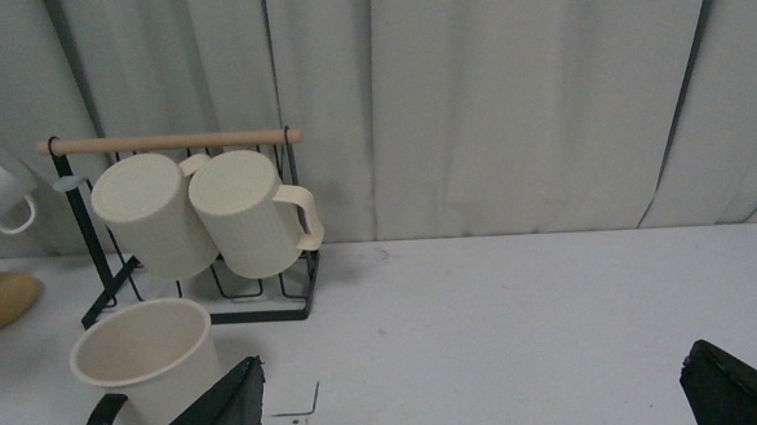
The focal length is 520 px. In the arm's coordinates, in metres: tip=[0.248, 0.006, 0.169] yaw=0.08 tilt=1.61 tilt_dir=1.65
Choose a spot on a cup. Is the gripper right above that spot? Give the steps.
Cup: pixel (239, 198)
Going straight down, the gripper lands: below the image
Offset right in the image ≈ -0.153 m
Offset up in the image ≈ 0.314 m
Image right, in the arm's axes = (cos(yaw), sin(yaw)) = (cos(0.08), sin(0.08)) = (0.997, 0.080)
Image up, in the arm's axes = (-sin(yaw), cos(yaw)) = (-0.080, 0.997)
Move = offset right * image right + offset up * image up = -0.153 * (0.997, 0.080) + 0.314 * (-0.080, 0.997) = (-0.178, 0.301) m
Target = tip + move = (0.248, 0.006) + (-0.178, 0.301) = (0.070, 0.307) m
Length of the move = sqrt((-0.178)^2 + 0.301^2) = 0.350 m
Lined up (within 0.02 m)? 0.350 >= 0.02, so no
